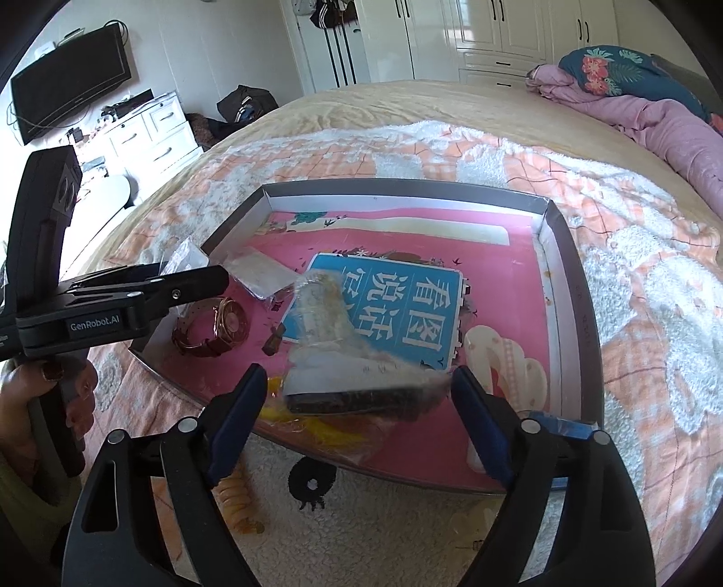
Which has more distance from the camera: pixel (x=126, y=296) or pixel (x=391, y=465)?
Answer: Pixel (x=391, y=465)
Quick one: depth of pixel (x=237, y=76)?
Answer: 1639 millimeters
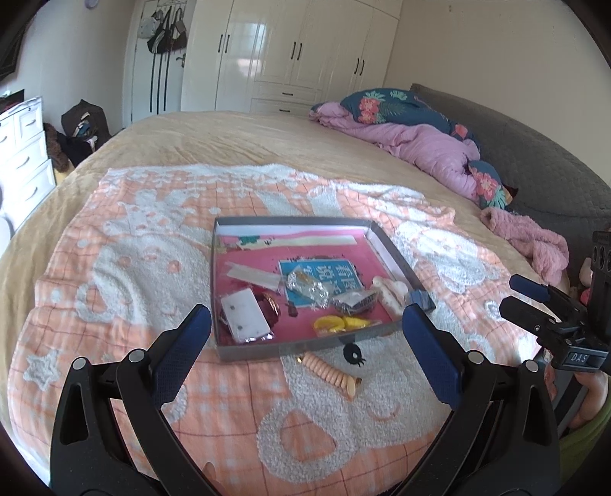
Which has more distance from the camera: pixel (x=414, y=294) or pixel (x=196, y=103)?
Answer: Pixel (x=196, y=103)
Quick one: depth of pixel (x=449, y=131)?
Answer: 1180 millimeters
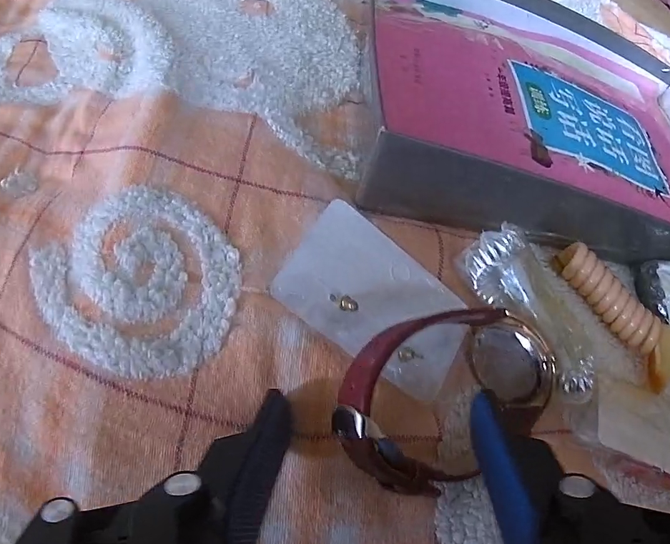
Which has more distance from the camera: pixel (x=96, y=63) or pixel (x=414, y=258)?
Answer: Pixel (x=96, y=63)
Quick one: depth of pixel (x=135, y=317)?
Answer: 123 millimeters
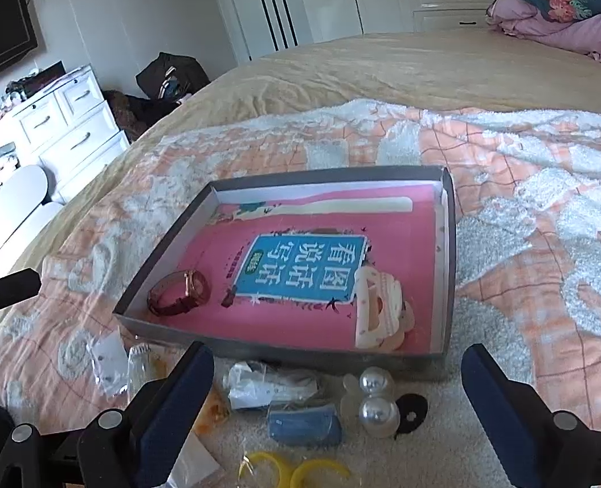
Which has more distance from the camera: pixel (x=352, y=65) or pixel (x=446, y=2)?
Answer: Pixel (x=446, y=2)
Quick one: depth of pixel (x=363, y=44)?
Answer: 1277 millimeters
